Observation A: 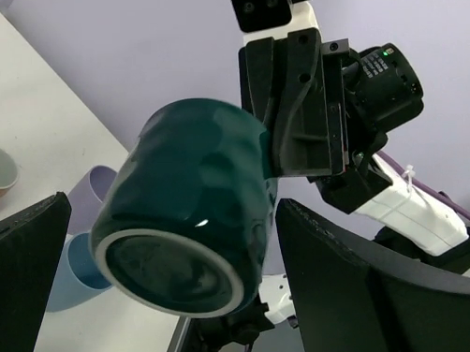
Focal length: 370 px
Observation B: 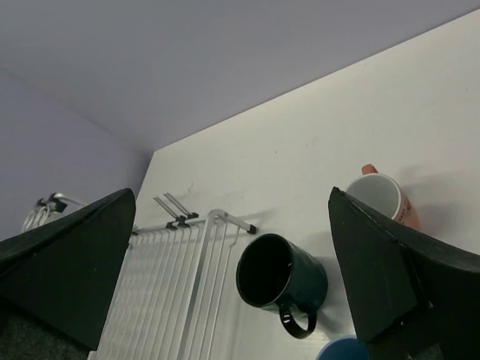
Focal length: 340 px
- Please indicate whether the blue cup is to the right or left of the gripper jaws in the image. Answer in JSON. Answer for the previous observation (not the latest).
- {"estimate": "left"}
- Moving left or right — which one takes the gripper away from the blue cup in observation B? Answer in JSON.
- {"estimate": "left"}
